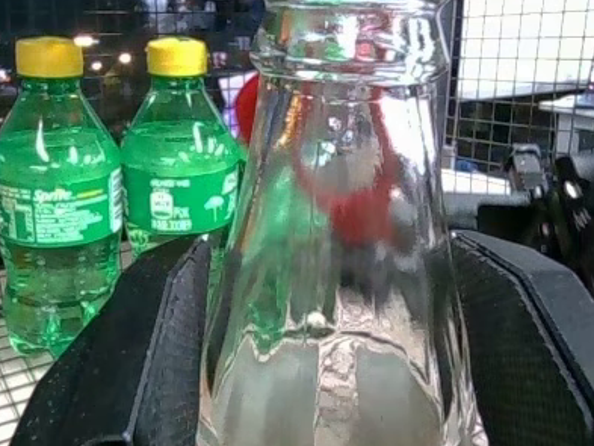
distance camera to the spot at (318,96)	9.0 centimetres
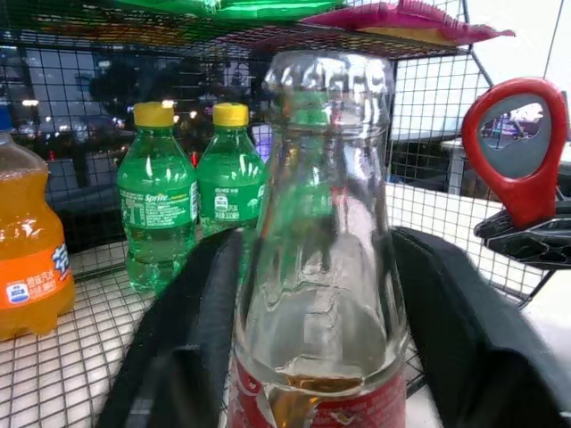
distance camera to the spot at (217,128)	29.5 centimetres
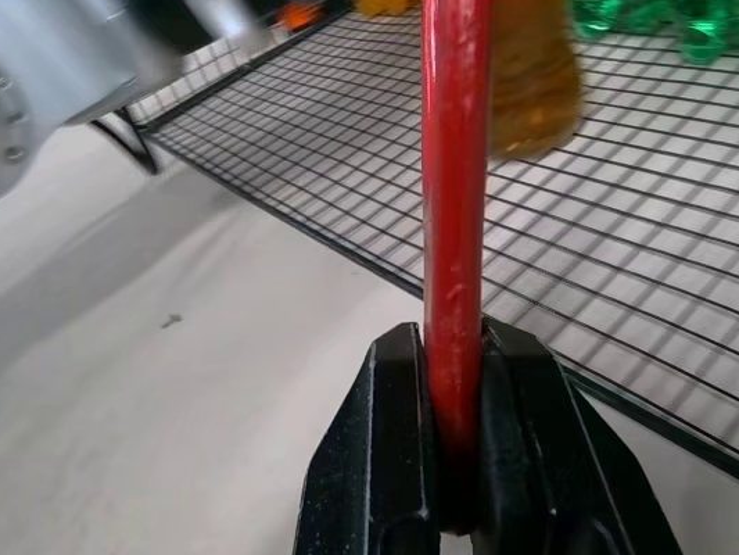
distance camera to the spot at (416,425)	6.6 centimetres
